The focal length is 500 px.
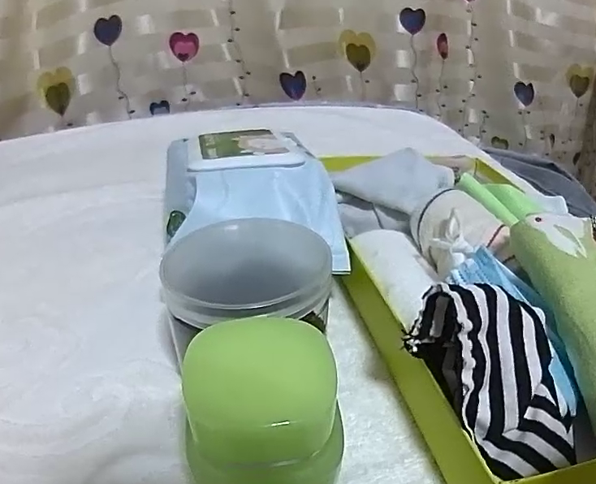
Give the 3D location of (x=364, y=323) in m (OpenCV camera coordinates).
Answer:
(0.034, 0.041, 0.250)

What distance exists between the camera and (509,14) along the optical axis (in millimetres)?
805

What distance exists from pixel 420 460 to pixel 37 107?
712 mm

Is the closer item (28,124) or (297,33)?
(28,124)

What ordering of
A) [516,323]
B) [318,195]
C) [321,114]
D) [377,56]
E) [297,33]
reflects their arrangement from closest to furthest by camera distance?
[516,323] < [318,195] < [321,114] < [297,33] < [377,56]

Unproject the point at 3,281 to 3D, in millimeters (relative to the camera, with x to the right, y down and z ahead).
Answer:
(-198, 14, 297)

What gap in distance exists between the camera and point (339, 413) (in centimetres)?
15.7

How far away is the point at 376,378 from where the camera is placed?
221 millimetres

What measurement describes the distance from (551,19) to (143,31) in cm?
71.3

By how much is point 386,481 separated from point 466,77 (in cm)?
88.3

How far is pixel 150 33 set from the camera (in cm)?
69.3

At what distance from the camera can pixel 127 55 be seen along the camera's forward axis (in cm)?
68.7

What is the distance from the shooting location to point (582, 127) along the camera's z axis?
3.115ft

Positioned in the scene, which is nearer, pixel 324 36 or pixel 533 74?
pixel 324 36

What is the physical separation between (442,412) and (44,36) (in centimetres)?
72.6

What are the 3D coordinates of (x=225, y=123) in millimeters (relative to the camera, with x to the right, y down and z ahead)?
(-82, -137, 558)

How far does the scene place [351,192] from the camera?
0.321 metres

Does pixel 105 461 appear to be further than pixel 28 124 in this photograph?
No

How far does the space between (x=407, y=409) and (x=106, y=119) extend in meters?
0.669

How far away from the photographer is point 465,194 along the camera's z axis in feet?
0.910

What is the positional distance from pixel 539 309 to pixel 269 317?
109 mm

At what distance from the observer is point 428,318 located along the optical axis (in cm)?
17.9

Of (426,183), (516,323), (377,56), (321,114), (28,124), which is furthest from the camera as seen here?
(377,56)
